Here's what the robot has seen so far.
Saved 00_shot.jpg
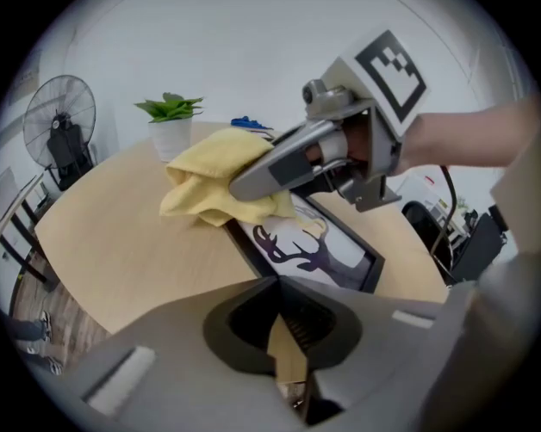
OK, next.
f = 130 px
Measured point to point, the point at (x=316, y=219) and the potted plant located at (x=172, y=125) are 34 centimetres apart.
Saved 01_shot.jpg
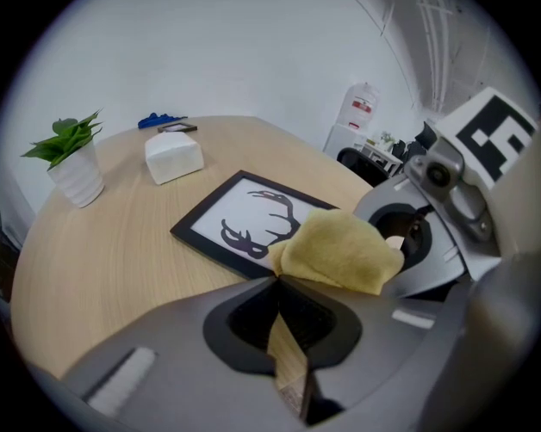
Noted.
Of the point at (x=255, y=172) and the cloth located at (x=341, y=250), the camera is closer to the cloth located at (x=341, y=250).
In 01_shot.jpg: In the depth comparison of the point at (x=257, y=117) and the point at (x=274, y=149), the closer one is the point at (x=274, y=149).
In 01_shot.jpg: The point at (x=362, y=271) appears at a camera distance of 6 centimetres.
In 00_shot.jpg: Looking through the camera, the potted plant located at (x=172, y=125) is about 20 centimetres away.
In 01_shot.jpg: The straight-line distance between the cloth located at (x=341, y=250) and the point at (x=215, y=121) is 72 centimetres.
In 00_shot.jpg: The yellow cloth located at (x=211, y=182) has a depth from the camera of 12 centimetres.
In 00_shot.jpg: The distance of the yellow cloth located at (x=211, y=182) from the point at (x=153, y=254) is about 10 centimetres.
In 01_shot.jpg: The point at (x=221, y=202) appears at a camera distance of 17 centimetres.
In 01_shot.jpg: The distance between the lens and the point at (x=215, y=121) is 52 centimetres.
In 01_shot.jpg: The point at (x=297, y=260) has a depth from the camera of 8 centimetres.
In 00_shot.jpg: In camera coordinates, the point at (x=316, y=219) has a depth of 19 centimetres.
